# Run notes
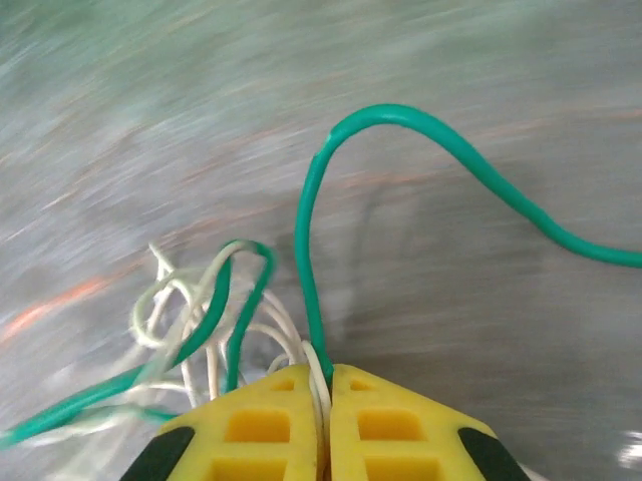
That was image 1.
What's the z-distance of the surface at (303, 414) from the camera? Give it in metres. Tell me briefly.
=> 0.068m or so.
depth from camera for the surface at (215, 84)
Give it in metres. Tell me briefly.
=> The surface at (215, 84) sits about 0.111m away.
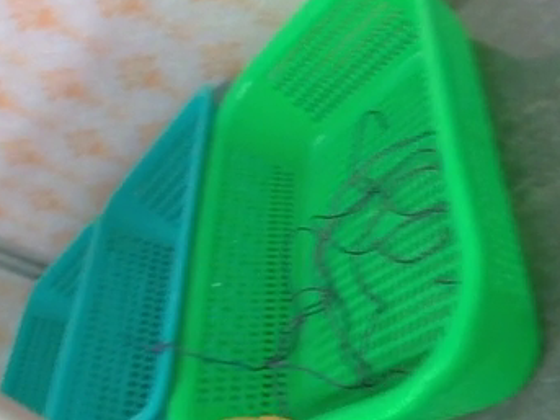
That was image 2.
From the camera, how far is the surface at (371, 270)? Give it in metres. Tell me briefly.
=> Approximately 0.471m.
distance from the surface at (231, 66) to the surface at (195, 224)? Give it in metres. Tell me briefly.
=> Somewhere around 0.226m.
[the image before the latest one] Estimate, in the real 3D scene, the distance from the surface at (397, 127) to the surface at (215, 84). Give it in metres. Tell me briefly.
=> About 0.054m.
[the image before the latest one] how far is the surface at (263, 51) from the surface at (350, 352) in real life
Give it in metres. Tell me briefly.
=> Just about 0.083m.
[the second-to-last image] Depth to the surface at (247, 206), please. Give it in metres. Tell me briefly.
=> It's 0.109m away.
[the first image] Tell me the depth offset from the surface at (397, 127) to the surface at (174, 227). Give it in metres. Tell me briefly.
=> 0.024m behind.
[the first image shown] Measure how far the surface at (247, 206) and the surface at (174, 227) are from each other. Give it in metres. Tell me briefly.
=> approx 0.026m
